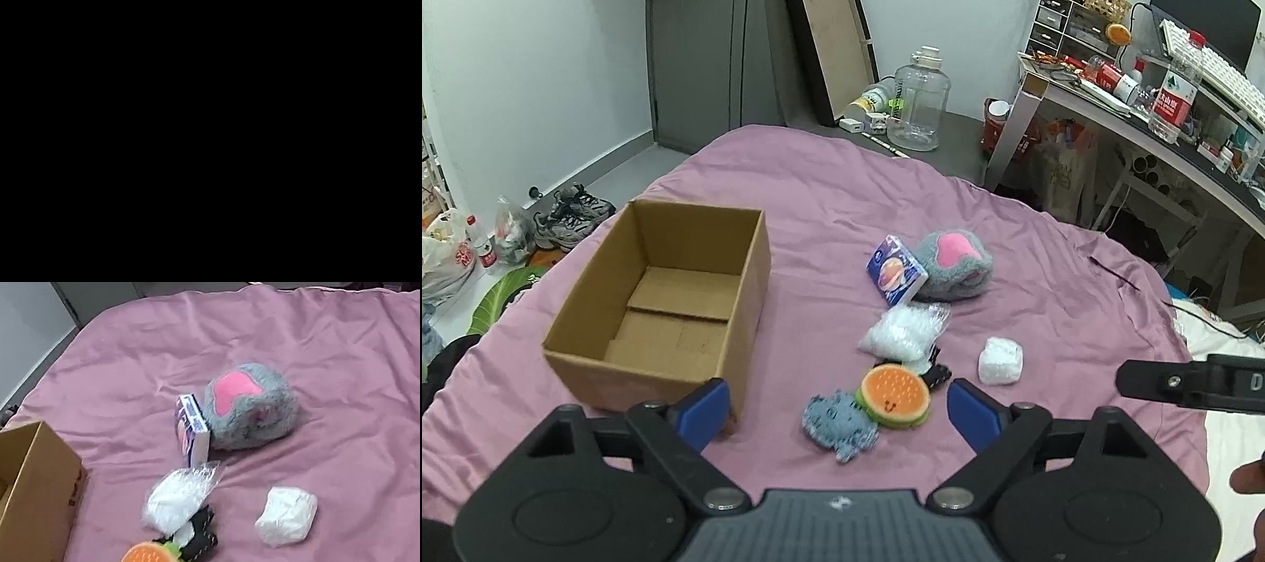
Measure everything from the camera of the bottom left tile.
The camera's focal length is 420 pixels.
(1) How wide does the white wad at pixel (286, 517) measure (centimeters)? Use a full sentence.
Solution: The width of the white wad at pixel (286, 517) is 4.0 cm.
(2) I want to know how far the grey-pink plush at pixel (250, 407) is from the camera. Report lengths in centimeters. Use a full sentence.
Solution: The distance between the lens and the grey-pink plush at pixel (250, 407) is 37.3 cm.
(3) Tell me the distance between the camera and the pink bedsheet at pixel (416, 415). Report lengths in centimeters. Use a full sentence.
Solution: The distance between the lens and the pink bedsheet at pixel (416, 415) is 36.8 cm.
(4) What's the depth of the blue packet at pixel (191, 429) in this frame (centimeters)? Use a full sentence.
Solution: Looking through the camera, the blue packet at pixel (191, 429) is about 40.5 cm away.
